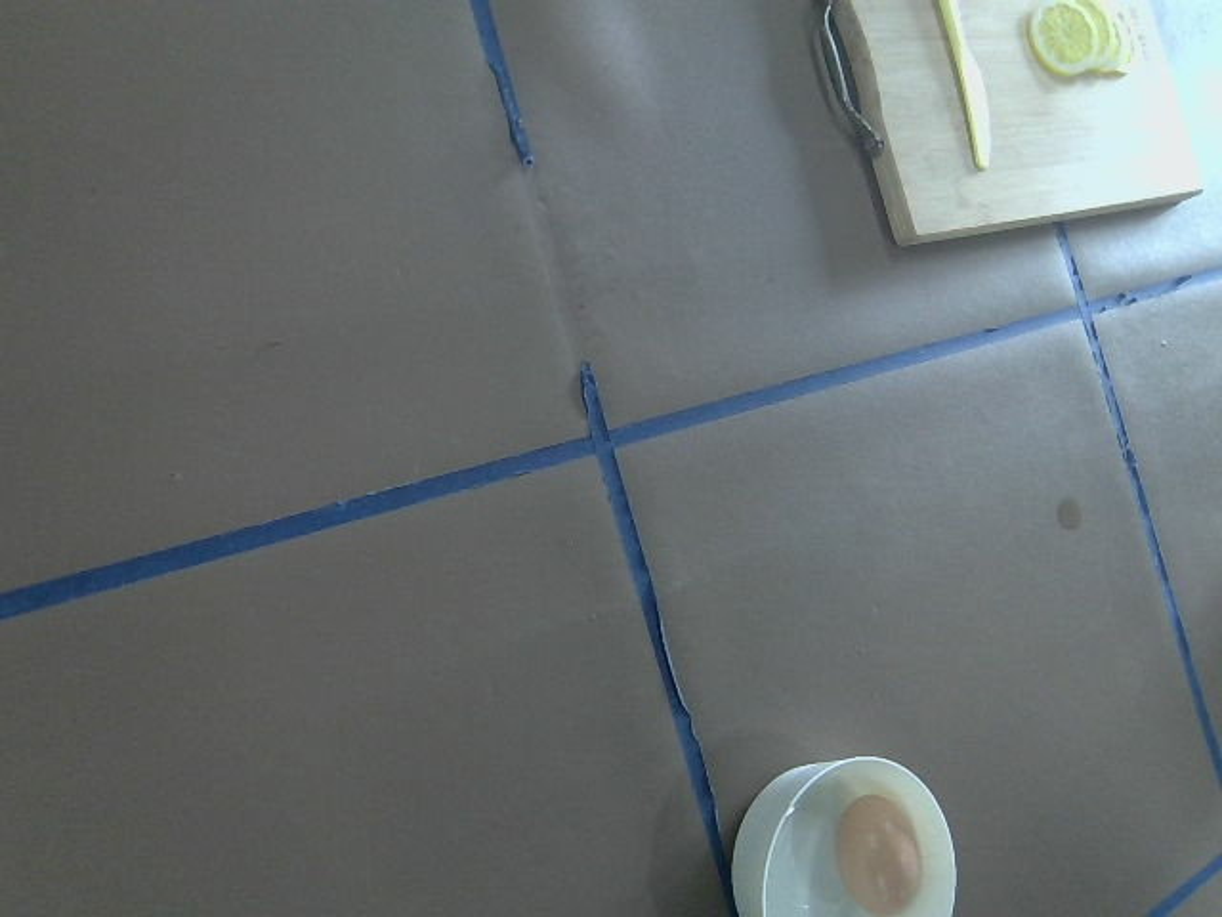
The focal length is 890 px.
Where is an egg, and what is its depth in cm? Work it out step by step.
Location: (875, 839)
Opposite edges: (837, 855), (921, 855)
Size in the image = 921 - 837 = 84 px
True size ≈ 4.2 cm
Depth = focal length × true size / size in the image = 890 × 4.2 / 84 = 44.5 cm
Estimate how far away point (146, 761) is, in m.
0.349
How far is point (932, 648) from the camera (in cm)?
52.2
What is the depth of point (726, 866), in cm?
44.5
